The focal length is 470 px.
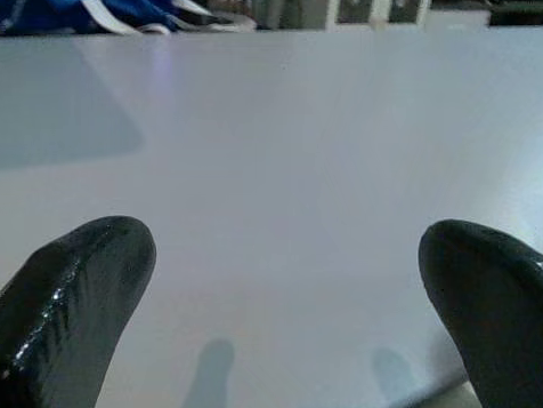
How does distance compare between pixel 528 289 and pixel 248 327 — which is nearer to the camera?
pixel 528 289

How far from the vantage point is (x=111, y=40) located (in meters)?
0.73

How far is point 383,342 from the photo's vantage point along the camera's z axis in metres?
0.22

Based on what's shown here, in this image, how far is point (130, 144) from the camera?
38.2 cm

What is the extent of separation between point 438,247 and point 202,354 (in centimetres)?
13.1

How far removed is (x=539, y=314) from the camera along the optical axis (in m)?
0.07

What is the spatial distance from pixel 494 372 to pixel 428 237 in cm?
3.5

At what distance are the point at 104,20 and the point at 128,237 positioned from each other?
2.710ft

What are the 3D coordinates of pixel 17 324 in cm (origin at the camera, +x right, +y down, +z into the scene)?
(-3.4, 1.6, 6.0)

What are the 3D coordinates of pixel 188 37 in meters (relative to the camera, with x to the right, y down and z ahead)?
(-0.145, -0.291, 0.799)

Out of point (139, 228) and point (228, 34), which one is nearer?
point (139, 228)

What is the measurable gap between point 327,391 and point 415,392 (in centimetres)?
3.8

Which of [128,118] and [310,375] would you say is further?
[128,118]

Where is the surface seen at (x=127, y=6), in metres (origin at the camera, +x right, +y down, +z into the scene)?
(-0.271, -0.372, 0.852)

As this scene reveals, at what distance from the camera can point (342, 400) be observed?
0.629 feet

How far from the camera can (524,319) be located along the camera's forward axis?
0.07 meters

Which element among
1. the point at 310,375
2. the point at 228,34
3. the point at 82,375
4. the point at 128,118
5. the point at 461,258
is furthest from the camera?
the point at 228,34

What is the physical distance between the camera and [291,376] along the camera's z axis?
198 mm

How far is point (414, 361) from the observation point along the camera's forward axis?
0.21 metres

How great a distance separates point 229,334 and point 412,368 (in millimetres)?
82

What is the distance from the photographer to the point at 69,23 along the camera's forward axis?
78.8 cm

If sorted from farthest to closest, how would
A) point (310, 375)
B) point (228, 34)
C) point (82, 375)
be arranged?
1. point (228, 34)
2. point (310, 375)
3. point (82, 375)

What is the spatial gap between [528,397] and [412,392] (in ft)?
0.45
